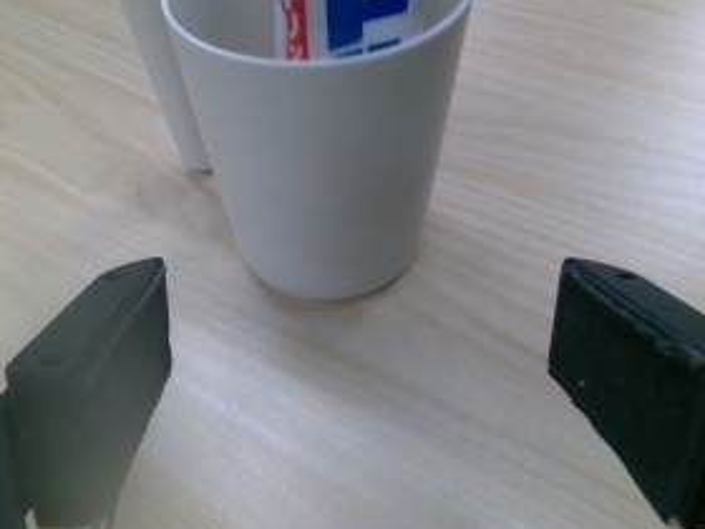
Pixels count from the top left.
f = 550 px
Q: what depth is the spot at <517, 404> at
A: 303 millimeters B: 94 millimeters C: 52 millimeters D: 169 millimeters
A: D
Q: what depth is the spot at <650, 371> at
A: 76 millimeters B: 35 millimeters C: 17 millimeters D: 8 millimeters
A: A
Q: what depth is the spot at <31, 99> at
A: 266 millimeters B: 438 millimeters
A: A
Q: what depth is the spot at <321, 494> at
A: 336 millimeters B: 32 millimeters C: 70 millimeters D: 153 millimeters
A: D
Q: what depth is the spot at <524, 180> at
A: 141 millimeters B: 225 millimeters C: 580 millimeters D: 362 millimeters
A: B
